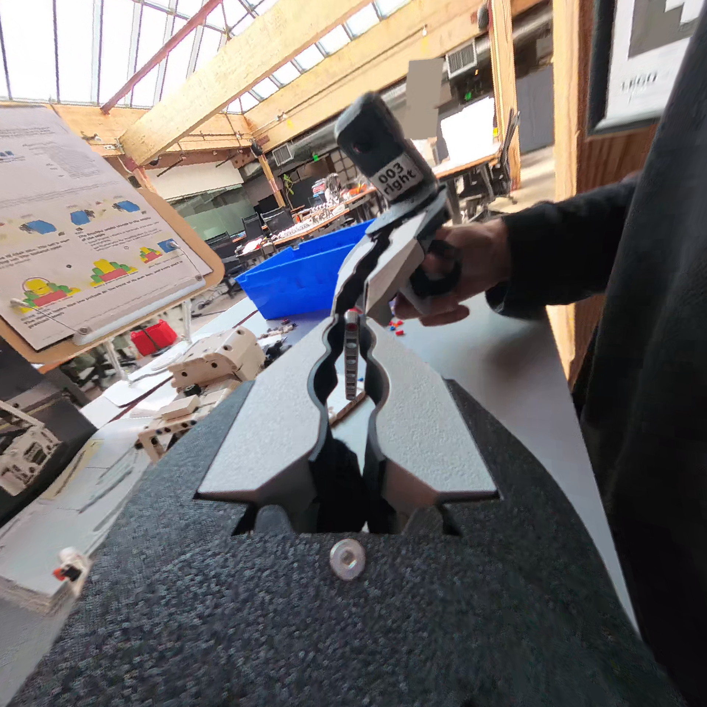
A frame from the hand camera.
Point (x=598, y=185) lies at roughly 60.8 cm from the camera.
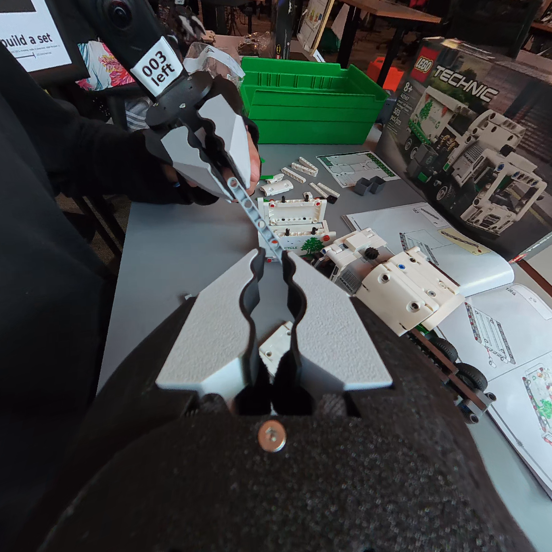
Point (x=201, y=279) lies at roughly 29.5 cm from the camera.
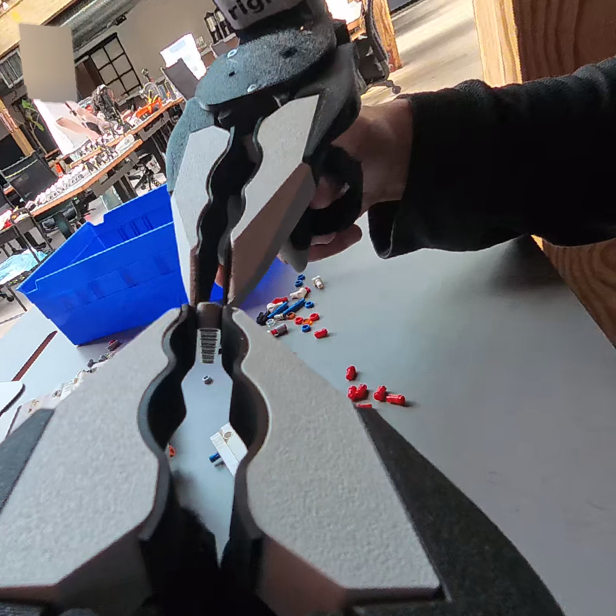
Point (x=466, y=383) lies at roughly 30.2 cm from the camera.
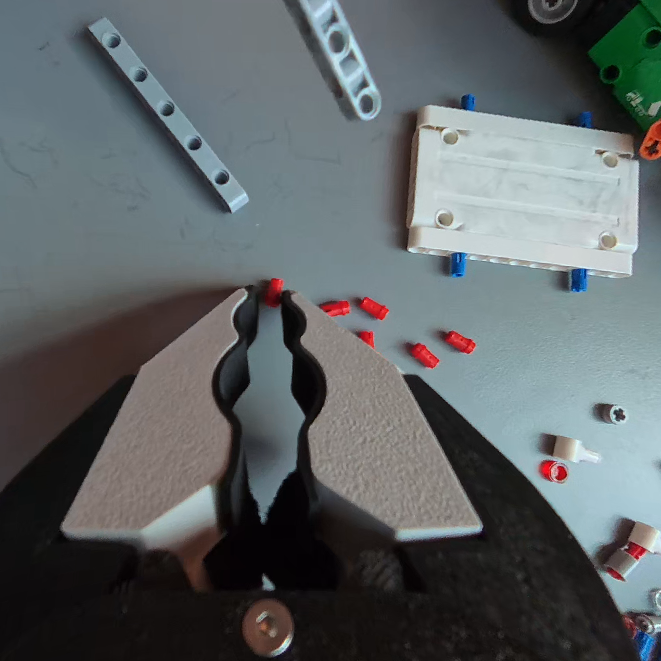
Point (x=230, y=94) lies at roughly 16.0 cm from the camera.
